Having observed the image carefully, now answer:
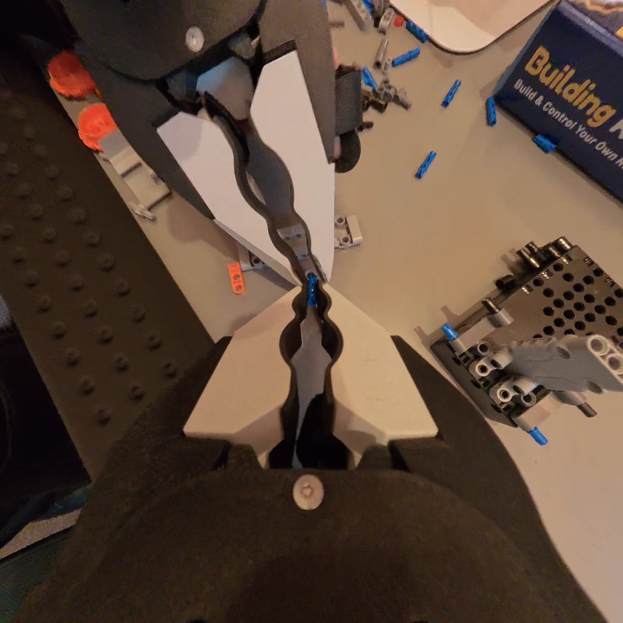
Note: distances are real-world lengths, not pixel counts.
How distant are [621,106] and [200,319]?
29.6cm

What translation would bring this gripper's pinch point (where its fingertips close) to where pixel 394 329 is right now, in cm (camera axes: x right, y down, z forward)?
(5.7, 2.7, 2.7)

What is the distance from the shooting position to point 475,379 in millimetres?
148

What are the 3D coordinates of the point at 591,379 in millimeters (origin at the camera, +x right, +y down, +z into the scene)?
(108, 26, 101)

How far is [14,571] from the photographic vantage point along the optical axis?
0.234 metres

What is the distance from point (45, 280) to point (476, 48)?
374 millimetres

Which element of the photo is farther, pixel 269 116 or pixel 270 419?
pixel 269 116

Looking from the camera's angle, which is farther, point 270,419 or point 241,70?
point 241,70

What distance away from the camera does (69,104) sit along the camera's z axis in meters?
0.228

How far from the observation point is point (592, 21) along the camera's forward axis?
148 millimetres

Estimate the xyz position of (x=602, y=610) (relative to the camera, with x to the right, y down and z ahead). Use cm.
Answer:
(15.9, 16.4, 14.3)

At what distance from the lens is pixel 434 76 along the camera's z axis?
0.217 metres

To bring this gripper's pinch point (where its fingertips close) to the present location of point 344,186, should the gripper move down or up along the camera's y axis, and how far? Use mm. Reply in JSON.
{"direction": "up", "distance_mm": 82}

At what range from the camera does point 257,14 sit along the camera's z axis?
0.093m

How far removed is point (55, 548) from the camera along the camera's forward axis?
239mm

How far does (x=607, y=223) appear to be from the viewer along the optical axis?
0.610 feet

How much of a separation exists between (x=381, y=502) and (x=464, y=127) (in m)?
0.264

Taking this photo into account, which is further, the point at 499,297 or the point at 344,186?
the point at 344,186

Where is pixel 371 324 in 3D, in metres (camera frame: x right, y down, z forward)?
(0.023, 0.005, 0.101)

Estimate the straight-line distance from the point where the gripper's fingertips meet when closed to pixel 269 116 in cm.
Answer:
8.2

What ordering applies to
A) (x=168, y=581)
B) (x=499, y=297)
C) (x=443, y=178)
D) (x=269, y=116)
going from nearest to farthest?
(x=168, y=581)
(x=269, y=116)
(x=499, y=297)
(x=443, y=178)

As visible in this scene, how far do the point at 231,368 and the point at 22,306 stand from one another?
0.192 metres

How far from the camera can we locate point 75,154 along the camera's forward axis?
0.201 metres

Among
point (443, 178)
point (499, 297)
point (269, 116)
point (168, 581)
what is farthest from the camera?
point (443, 178)

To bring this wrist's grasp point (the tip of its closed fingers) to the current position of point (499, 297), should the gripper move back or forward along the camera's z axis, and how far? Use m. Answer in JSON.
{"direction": "forward", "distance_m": 0.019}

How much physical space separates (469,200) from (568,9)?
0.105 meters

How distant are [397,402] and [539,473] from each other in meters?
0.162
